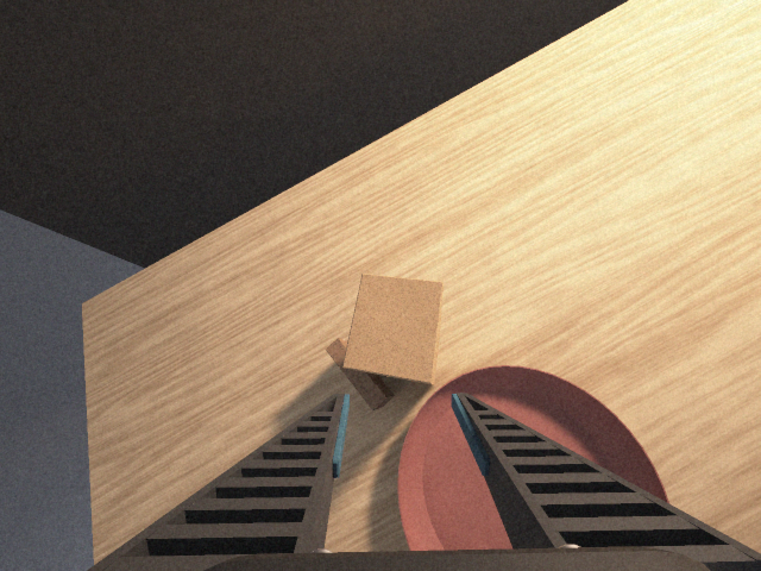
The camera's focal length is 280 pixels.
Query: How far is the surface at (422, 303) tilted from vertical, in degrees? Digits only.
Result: 90
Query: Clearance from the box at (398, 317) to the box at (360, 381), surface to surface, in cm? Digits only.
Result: 0.9
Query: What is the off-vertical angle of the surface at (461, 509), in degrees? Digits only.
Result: 90
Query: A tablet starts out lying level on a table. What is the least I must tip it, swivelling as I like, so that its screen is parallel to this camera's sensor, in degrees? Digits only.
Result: 22
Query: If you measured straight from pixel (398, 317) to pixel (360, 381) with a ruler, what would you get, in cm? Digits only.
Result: 14.5
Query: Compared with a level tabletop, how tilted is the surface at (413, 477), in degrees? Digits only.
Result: 36
